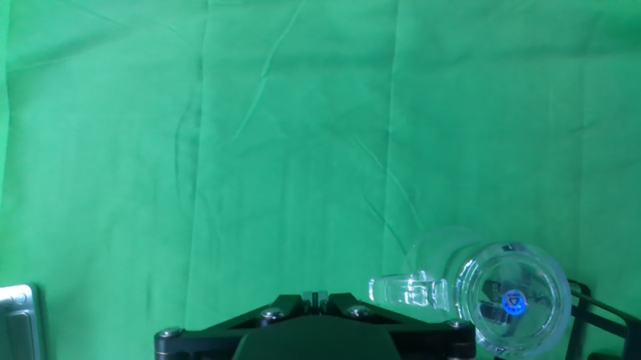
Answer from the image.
Report the depth value at the spot at <41, 78>.
A) 60.8 centimetres
B) 43.0 centimetres
Answer:
B
Depth to the spot at <3, 30>, please.
A) 42.8 centimetres
B) 75.0 centimetres
Answer:
A
Estimate the distance that separates the spot at <233, 99> and the spot at <369, 24>.
A) 62.0 centimetres
B) 14.7 centimetres
C) 30.2 centimetres
D) 127.3 centimetres
Answer:
B
Distance of the spot at <42, 255> relative to the spot at <179, 184>?
A) 9.9 centimetres
B) 14.4 centimetres
Answer:
B
How far is the spot at <179, 184> from where the picture was taken?
A) 43.0 centimetres
B) 66.7 centimetres
Answer:
A
Camera distance of the spot at <233, 99>?
A) 19.7 centimetres
B) 43.2 centimetres
Answer:
B
I'd like the distance from the camera to the spot at <369, 24>.
A) 43.2 centimetres
B) 22.2 centimetres
Answer:
A
How far away does the spot at <42, 255> sit from the point where this was shot?
A) 23.3 centimetres
B) 42.7 centimetres
C) 12.7 centimetres
Answer:
B
